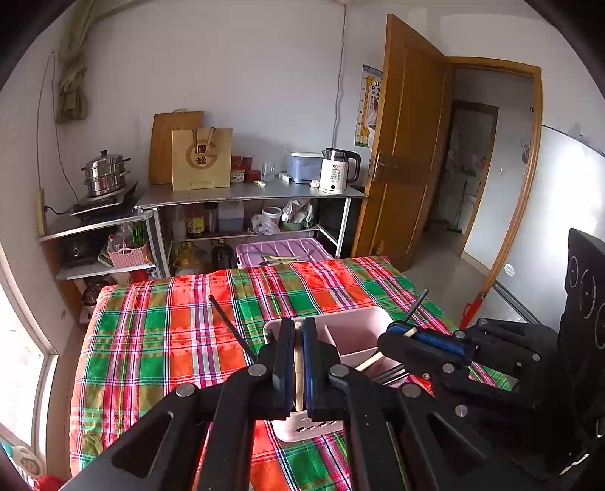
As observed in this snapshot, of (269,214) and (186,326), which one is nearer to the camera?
(186,326)

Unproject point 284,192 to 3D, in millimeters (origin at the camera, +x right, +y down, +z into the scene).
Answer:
(-78, -368, 1142)

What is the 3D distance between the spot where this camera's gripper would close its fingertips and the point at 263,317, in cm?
30.7

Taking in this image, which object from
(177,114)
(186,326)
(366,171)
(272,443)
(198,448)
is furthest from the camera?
(366,171)

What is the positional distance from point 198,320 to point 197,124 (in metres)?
1.20

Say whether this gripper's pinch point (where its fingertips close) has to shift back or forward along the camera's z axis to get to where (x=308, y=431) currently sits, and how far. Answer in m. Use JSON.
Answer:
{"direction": "forward", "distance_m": 0.105}

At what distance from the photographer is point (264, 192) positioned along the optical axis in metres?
1.12

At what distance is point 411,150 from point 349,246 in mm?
784

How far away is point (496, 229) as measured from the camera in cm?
194.6

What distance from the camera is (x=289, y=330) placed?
0.347 feet

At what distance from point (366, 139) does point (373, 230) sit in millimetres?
738

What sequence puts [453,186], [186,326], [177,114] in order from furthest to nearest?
1. [453,186]
2. [177,114]
3. [186,326]

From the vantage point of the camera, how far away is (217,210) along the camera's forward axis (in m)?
1.32

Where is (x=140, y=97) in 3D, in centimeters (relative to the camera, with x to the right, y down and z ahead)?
(-93.2, -97.7, 84.4)

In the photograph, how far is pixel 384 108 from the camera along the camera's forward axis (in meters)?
1.01

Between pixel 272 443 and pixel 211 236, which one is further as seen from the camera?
pixel 211 236

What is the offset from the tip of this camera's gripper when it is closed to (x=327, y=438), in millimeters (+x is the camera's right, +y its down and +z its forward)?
(36, 195, 111)

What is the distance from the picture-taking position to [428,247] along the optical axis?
2548mm

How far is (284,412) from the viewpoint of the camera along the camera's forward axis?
0.07 meters

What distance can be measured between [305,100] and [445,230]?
3065mm

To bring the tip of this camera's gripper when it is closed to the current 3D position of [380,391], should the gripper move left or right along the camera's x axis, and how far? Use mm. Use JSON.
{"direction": "right", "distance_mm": 29}

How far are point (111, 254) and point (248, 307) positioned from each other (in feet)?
3.04

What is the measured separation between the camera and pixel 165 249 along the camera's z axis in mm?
1042

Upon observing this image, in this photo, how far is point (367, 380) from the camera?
0.07 meters

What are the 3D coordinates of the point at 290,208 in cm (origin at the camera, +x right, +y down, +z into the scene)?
(-5.5, -34.7, 142.1)

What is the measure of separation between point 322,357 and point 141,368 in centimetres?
34.9

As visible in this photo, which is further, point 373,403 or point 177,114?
point 177,114
